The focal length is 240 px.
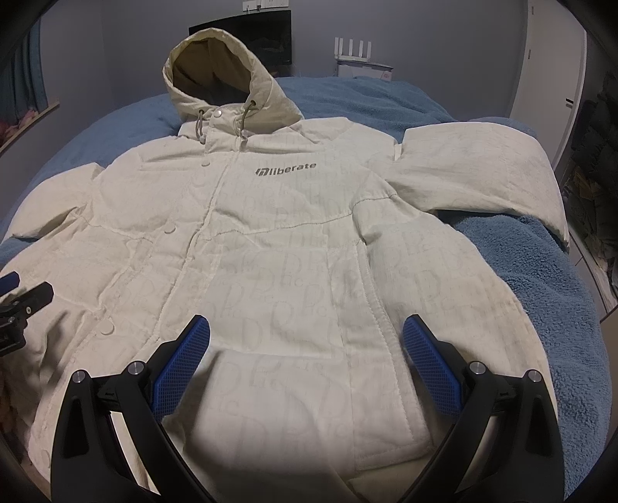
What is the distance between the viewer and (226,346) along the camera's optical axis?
0.136 meters

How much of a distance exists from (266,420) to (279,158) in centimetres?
32.0

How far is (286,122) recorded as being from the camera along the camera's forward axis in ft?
1.215

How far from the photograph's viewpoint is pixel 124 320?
152 millimetres

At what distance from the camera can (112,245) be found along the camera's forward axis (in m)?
0.218

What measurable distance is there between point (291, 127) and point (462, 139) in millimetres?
275

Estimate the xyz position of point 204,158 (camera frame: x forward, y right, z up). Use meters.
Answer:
(0.349, -0.175, 0.158)

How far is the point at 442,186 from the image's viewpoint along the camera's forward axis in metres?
0.204

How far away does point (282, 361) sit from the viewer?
12.6 centimetres

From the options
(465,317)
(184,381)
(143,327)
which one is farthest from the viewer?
(143,327)

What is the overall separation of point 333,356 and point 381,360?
2.7 cm

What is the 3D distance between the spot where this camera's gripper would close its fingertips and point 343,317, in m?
0.024

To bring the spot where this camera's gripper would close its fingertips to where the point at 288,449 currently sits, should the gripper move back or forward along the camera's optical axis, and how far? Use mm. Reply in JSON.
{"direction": "back", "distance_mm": 44}

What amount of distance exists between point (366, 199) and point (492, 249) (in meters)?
0.132

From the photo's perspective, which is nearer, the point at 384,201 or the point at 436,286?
the point at 436,286

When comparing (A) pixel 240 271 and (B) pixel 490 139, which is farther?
(B) pixel 490 139

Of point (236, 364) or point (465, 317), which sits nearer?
point (465, 317)

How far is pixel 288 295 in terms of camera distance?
0.541 feet

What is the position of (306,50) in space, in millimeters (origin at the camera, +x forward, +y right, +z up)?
(1177, -16, 1372)

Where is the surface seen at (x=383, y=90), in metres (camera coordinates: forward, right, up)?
(0.577, 0.227, 0.494)

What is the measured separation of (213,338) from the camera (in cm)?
14.1

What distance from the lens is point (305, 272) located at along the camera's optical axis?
184 millimetres

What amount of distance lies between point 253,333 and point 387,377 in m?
0.084

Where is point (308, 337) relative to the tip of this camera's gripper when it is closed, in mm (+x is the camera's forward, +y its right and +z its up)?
(7, -1, -14)

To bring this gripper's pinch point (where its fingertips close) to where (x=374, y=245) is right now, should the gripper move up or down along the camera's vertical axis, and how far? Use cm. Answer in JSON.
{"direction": "up", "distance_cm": 4.2}

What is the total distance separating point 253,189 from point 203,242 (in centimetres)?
9.4

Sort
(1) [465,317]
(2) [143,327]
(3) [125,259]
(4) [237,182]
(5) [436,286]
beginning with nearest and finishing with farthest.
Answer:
(1) [465,317] < (5) [436,286] < (2) [143,327] < (3) [125,259] < (4) [237,182]
